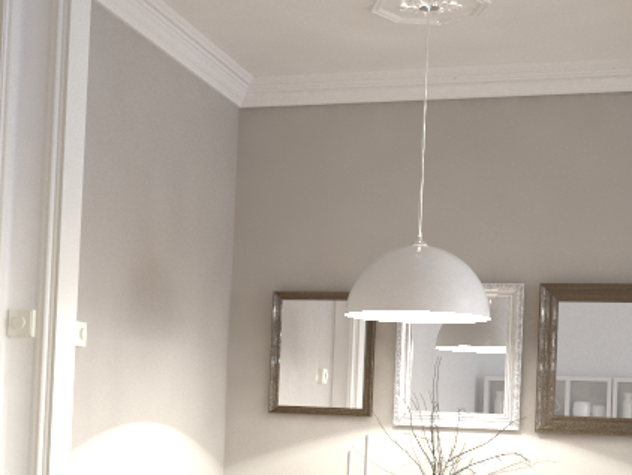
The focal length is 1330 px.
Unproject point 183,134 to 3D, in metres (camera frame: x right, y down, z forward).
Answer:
(-0.56, -0.43, 5.61)

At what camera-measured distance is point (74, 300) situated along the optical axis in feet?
13.8

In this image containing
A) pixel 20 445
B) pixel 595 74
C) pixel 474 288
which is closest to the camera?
pixel 20 445

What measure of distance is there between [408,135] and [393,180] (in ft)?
0.69

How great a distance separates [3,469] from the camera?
4052 mm

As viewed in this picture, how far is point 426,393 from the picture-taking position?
589cm

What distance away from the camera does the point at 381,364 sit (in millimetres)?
5966

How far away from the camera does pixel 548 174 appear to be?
19.4 feet

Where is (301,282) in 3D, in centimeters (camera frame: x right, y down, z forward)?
(-7, 21, 612)

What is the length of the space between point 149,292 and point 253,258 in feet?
3.42

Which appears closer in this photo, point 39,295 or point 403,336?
point 39,295

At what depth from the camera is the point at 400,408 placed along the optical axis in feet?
19.3

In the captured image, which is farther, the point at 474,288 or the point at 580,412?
the point at 580,412

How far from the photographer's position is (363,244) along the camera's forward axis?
6066 millimetres

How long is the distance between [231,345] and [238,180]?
2.53 feet

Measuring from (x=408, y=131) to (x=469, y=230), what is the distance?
20.9 inches

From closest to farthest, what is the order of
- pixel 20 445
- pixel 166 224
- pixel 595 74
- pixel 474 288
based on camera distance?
pixel 20 445 → pixel 474 288 → pixel 166 224 → pixel 595 74

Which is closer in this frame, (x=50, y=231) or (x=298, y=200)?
(x=50, y=231)

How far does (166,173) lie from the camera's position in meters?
5.42

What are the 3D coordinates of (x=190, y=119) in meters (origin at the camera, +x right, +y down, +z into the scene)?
(-0.53, -0.50, 5.70)

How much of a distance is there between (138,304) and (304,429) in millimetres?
1256

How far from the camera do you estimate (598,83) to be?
5863 mm

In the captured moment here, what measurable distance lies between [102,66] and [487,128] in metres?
1.92
